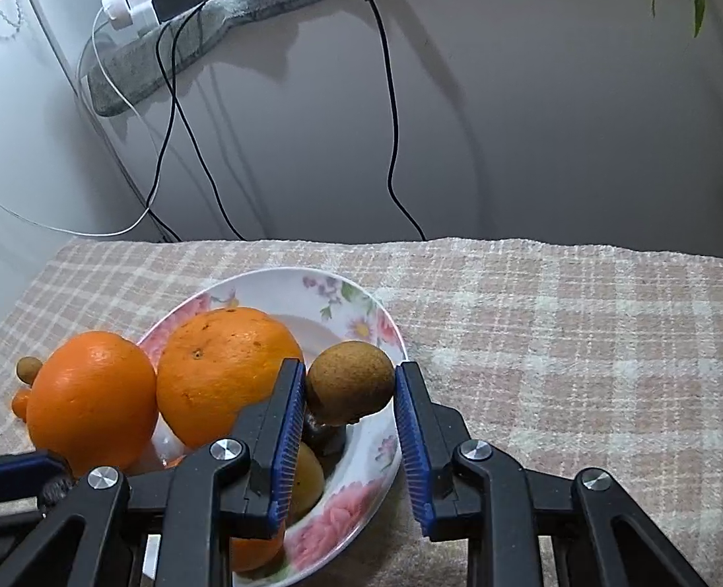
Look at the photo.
Input: Please tell me the depth of the point at 679,366 as seen from the camera. I need it in centimeters. Roughly is fine.
Output: I'd say 15 centimetres.
Input: how far past the point at 189,363 is the point at 71,16, depth-wise
I need it in centimeters. Roughly is fine.
Output: Estimated 23 centimetres.
Input: please estimate depth for the point at 65,285
I need it in centimeters. Roughly is fine.
Output: That's 39 centimetres.
Input: The point at 580,354 and the point at 26,101: which one is nearer to the camera?
Output: The point at 580,354, it seems.
Input: What's the depth to the point at 113,531 (centimeters)? Roughly is fine.
Output: I'd estimate 5 centimetres.
Input: distance from the point at 189,363 to the point at 113,531 (centimeters)? Roughly is fine.
Output: I get 11 centimetres.
